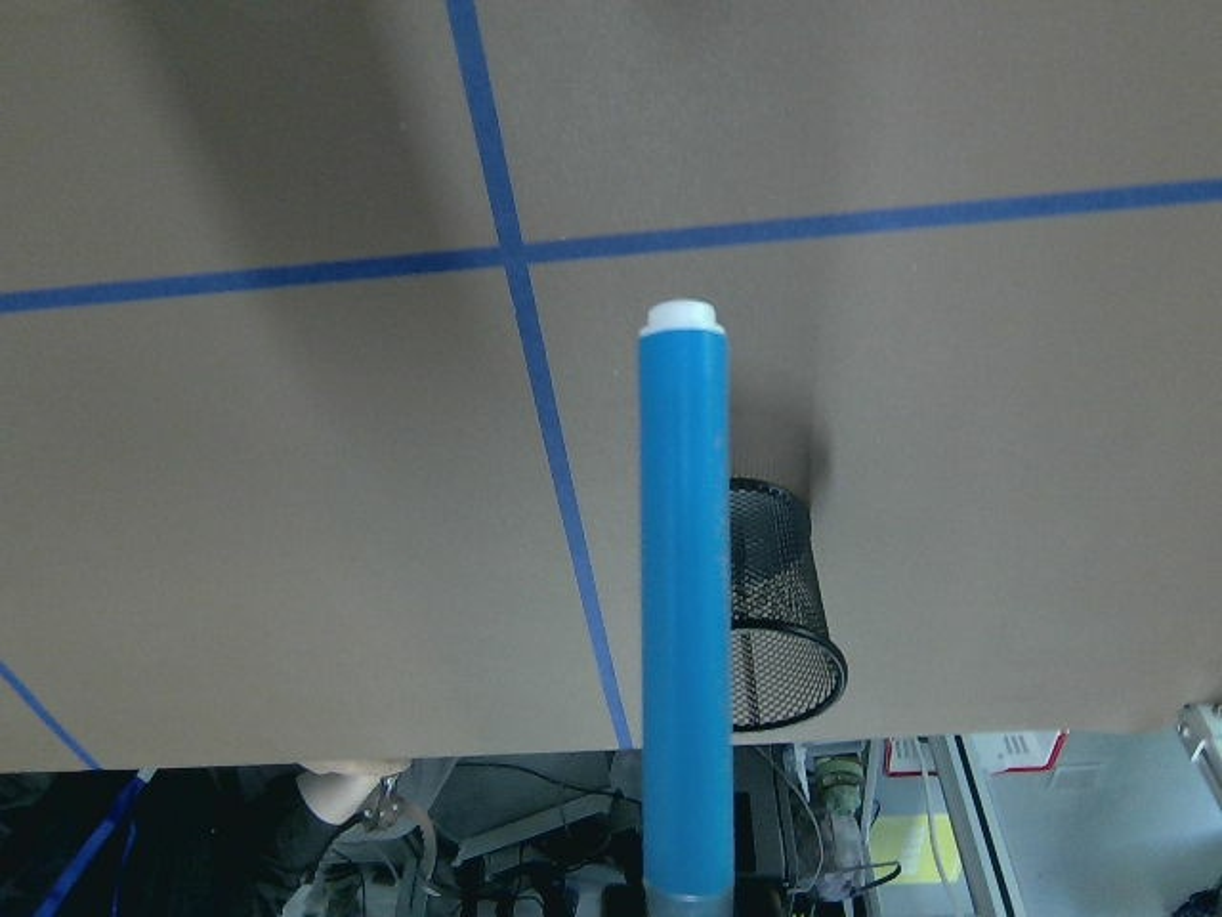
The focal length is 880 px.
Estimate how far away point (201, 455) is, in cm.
45.4
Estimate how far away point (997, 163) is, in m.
0.339
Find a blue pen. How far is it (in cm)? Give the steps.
Pixel: (684, 377)
Endpoints: (642, 608), (728, 608)
Size in pixels = 728 - 642 = 86 px
Physical size ~ 1.3 cm
Distance = focal length * physical size / size in pixels = 880 * 1.3 / 86 = 13.3 cm
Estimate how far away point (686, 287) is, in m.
0.379
